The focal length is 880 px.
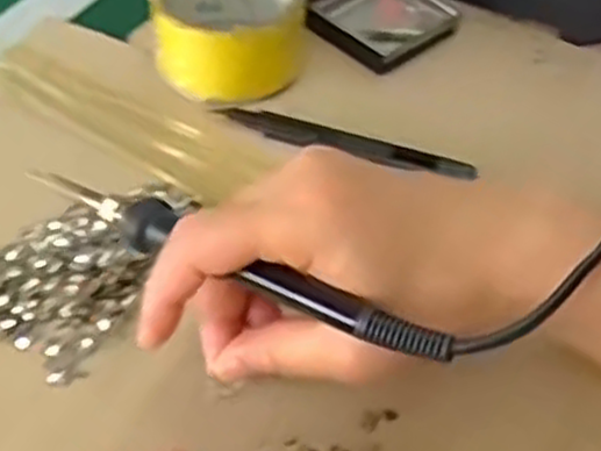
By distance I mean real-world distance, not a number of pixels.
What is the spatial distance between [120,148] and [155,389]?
156 mm

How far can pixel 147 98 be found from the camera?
1.636 ft

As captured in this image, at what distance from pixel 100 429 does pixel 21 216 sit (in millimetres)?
127

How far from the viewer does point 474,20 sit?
1.848 ft

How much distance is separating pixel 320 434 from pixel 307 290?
0.077 m

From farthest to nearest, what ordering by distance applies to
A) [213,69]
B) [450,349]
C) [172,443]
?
[213,69] → [172,443] → [450,349]

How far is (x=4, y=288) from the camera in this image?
0.404m

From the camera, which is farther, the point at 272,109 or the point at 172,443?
the point at 272,109

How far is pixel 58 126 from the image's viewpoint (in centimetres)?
48.6

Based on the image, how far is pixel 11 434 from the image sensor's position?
36.0 cm

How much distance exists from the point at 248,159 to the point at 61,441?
6.97 inches

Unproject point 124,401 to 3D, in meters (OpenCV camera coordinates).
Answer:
(-0.072, 0.073, 0.370)

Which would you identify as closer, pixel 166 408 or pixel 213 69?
pixel 166 408

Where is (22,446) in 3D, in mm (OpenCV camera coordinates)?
(-110, 87, 355)

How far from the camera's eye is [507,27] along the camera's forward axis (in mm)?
558

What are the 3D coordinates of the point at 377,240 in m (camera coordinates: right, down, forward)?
(0.027, 0.005, 0.308)

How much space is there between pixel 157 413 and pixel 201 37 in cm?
20.7

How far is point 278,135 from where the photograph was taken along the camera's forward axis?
0.476 metres

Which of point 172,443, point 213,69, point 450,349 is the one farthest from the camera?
point 213,69

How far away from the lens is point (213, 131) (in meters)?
0.480

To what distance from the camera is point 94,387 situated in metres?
0.376

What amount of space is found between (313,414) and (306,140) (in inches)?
6.41
